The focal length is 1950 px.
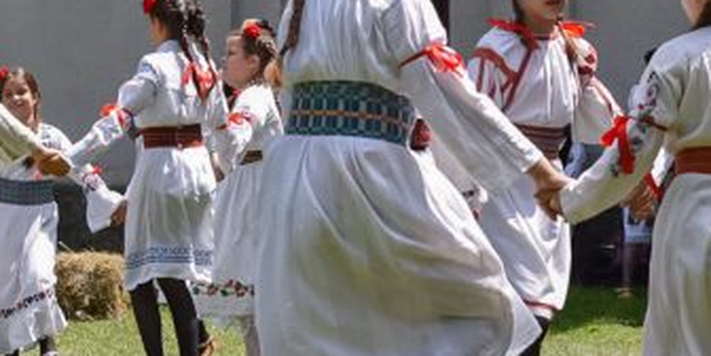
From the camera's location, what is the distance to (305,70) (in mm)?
5268

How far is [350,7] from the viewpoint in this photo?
204 inches

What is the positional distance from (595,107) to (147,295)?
2.75 m

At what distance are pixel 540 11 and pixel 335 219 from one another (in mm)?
2023

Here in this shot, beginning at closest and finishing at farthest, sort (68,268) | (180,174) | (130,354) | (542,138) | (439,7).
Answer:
1. (542,138)
2. (180,174)
3. (130,354)
4. (68,268)
5. (439,7)

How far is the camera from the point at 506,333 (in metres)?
5.28

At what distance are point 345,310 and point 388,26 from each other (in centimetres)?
76

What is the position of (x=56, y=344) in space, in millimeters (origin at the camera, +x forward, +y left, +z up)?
(12115, 1867, -1036)

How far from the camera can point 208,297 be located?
32.6 feet

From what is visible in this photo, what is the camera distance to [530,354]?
22.3 feet

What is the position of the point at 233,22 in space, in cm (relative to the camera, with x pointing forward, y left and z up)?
(1876, 117, 150)

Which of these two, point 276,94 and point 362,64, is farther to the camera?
point 276,94

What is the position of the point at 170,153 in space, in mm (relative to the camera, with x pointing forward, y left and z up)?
(9240, 878, 116)

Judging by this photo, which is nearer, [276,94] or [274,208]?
[274,208]

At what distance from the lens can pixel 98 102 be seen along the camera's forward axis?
19.6 meters

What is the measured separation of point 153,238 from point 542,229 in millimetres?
2869

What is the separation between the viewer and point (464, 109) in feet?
17.1

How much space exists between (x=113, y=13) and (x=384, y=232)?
48.4 feet

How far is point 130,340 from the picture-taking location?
13.3 meters

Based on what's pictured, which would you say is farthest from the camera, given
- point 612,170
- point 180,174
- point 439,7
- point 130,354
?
point 439,7

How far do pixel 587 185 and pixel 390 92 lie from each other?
583mm

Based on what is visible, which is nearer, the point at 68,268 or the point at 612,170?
the point at 612,170

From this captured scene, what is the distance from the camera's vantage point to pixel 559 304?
6695mm
